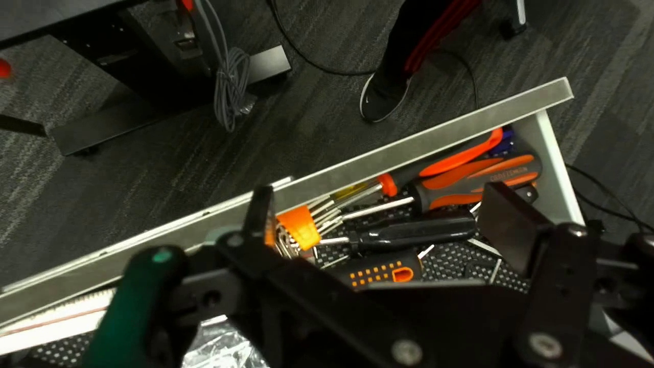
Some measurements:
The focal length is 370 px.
open grey metal drawer in view: Y
the surface at x=636, y=80 / the surface at x=23, y=174 distance: 176.9cm
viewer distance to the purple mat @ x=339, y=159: Not in the image
